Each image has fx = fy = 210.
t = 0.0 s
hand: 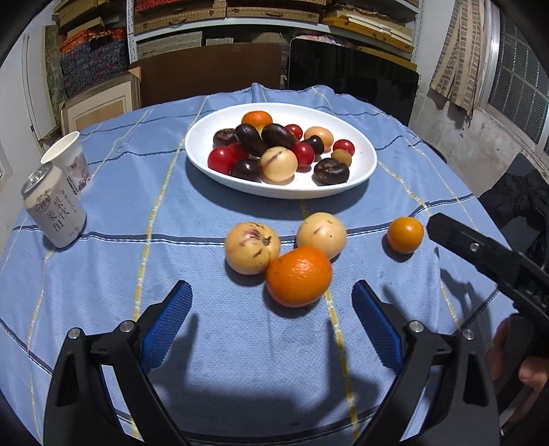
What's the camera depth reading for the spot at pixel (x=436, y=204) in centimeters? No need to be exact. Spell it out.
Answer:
twenty-four centimetres
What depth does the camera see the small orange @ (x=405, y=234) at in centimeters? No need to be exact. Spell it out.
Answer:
seventeen centimetres
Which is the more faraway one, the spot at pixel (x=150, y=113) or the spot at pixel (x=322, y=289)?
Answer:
the spot at pixel (x=150, y=113)
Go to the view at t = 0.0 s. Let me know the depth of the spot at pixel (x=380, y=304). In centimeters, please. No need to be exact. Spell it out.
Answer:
eight centimetres
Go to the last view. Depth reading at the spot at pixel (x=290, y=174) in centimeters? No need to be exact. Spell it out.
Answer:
twenty-two centimetres
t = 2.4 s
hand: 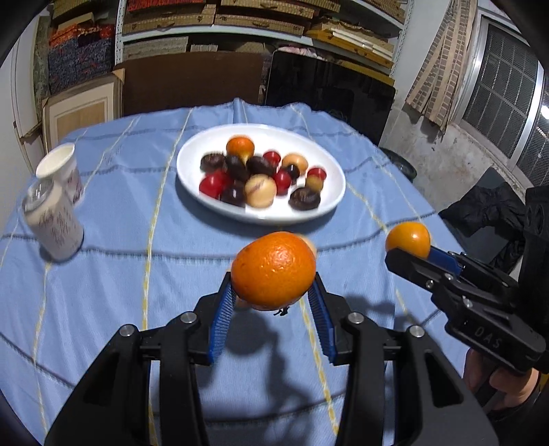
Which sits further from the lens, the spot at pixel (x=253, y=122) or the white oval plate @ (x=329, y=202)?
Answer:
the spot at pixel (x=253, y=122)
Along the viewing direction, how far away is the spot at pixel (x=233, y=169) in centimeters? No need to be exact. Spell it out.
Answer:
twenty-four centimetres
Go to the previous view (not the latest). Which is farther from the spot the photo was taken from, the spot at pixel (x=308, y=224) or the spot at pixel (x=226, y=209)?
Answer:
the spot at pixel (x=226, y=209)
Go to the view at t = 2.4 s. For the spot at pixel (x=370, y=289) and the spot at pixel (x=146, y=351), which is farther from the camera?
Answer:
the spot at pixel (x=370, y=289)
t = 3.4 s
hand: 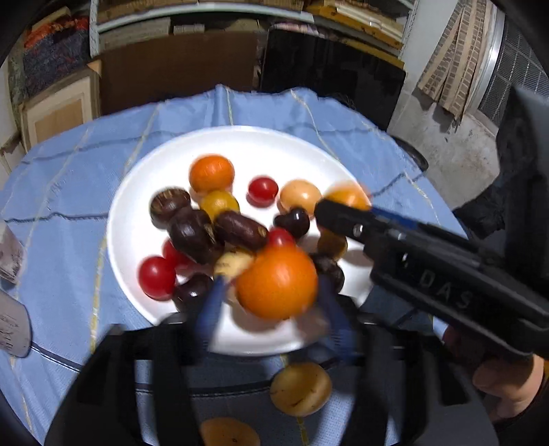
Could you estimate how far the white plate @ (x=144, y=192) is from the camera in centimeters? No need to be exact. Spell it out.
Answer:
eighteen centimetres
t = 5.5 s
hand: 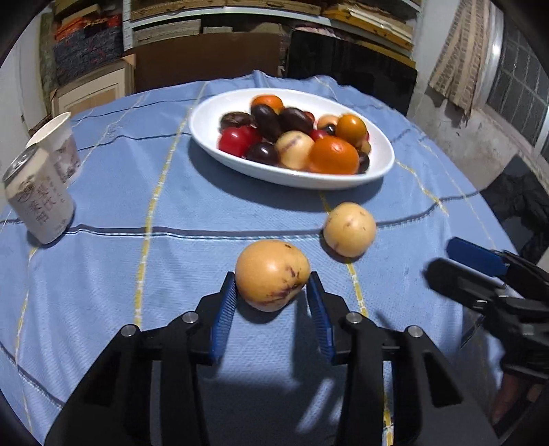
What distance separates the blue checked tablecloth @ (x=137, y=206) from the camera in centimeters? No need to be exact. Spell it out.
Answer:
seventeen centimetres
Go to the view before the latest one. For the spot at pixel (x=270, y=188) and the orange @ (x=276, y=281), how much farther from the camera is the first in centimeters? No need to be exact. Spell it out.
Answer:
eleven centimetres
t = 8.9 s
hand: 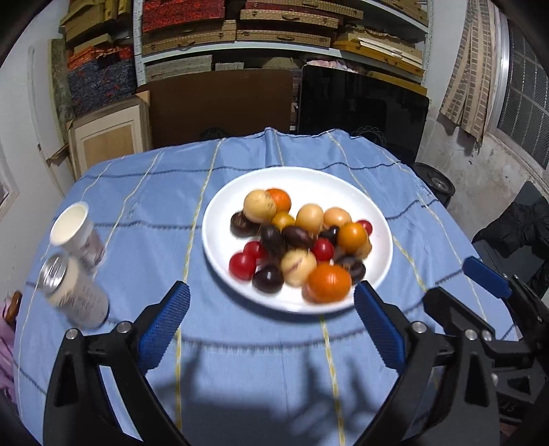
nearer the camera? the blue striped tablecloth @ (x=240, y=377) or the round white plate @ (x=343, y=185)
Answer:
the blue striped tablecloth
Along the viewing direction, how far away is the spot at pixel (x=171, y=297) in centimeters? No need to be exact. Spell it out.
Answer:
nine centimetres
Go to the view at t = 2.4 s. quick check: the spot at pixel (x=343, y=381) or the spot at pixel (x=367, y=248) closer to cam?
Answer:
the spot at pixel (x=343, y=381)
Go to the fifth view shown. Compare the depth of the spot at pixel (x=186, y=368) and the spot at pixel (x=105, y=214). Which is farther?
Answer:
the spot at pixel (x=105, y=214)
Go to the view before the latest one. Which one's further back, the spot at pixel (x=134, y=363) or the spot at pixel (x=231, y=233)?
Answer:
the spot at pixel (x=231, y=233)
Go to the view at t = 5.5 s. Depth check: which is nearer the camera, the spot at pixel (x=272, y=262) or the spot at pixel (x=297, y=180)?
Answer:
the spot at pixel (x=272, y=262)
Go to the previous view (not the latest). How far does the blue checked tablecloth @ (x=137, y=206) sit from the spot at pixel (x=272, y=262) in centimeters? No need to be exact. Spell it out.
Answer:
fifteen centimetres
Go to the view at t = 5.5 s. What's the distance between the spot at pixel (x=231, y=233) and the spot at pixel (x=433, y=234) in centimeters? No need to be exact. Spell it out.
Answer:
twenty-one centimetres
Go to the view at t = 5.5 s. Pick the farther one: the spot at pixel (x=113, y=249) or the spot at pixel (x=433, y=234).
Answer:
the spot at pixel (x=433, y=234)
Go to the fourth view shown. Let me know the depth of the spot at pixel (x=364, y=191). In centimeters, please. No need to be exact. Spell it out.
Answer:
twenty-one centimetres
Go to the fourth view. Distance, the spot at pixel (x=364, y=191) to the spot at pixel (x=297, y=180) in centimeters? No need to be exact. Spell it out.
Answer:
ten centimetres
